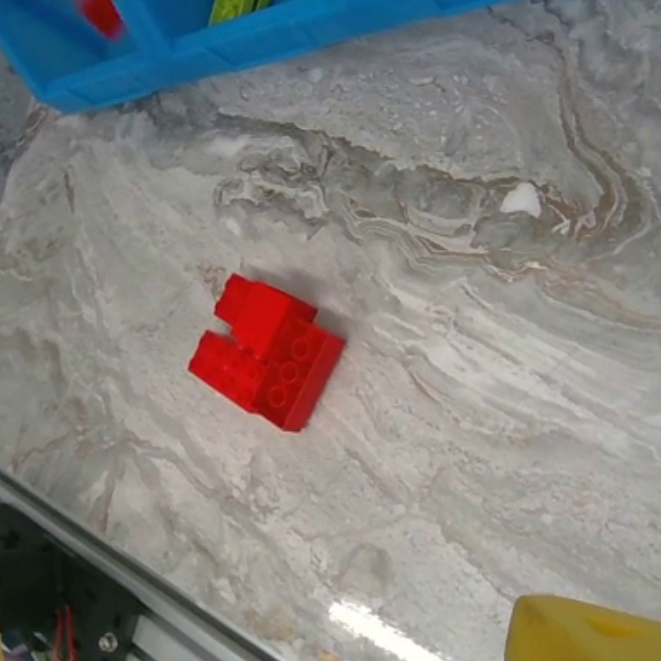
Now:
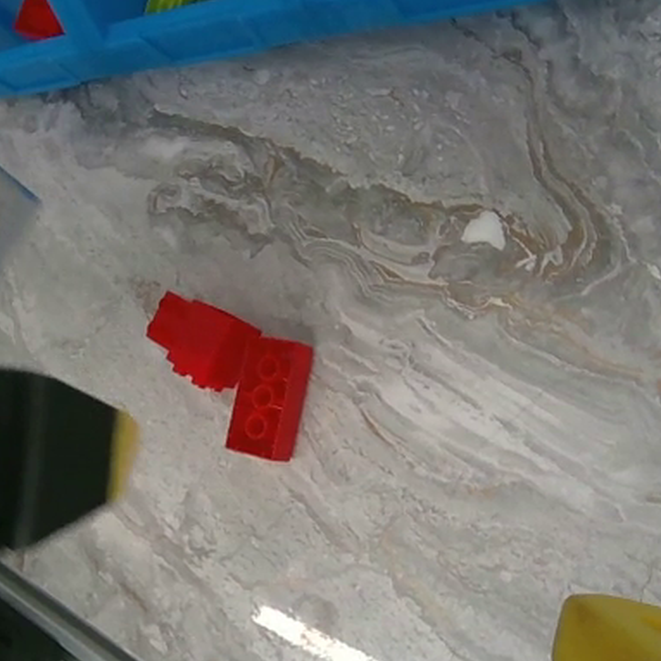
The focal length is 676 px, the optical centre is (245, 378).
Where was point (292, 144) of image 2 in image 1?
[343, 134]
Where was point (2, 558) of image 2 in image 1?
[87, 524]
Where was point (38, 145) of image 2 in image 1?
[115, 152]
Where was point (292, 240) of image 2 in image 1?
[344, 221]
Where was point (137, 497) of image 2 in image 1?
[207, 463]
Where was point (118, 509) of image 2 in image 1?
[190, 475]
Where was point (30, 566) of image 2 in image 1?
[112, 530]
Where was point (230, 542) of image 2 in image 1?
[292, 499]
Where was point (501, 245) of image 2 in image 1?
[537, 213]
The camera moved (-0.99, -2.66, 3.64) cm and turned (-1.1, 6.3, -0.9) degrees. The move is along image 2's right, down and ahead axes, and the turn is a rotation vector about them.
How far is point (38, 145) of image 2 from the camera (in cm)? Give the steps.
Same point in image 1: (115, 152)
Lens distortion: small
With the camera's turn undone = (115, 152) rotated by (1.1, -6.3, 0.9) degrees = (39, 128)
Disparity in y = 128 - 145 = -17 px
Pixels from centre = 128 - 378 = -250 px
Depth = (focal length * move down - pixels from centre * move ahead) / disparity = (676 * (-2.66) - (-250) * 3.64) / (-17) = (-1798.16 - (-910)) / (-17) = -888.16 / (-17) = 52.2 cm
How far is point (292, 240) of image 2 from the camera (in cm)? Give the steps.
Same point in image 1: (344, 221)
Lens distortion: small
With the camera's turn undone = (344, 221) rotated by (1.1, -6.3, 0.9) degrees = (272, 210)
Disparity in y = 210 - 240 = -30 px
Pixels from centre = 210 - 378 = -168 px
Depth = (focal length * move down - pixels from centre * move ahead) / disparity = (676 * (-2.66) - (-168) * 3.64) / (-30) = (-1798.16 - (-611.52)) / (-30) = -1186.64 / (-30) = 39.6 cm
